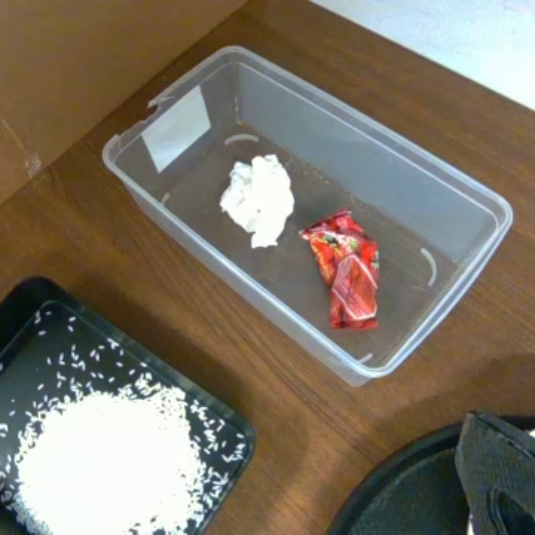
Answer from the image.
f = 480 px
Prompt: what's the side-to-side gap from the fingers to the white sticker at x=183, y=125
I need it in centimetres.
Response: left by 5.0

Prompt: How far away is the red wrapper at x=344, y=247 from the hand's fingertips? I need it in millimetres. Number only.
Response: 374

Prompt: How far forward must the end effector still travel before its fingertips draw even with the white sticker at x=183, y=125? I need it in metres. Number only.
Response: 0.446

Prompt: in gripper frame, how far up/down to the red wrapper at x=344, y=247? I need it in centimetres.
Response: down by 10.8

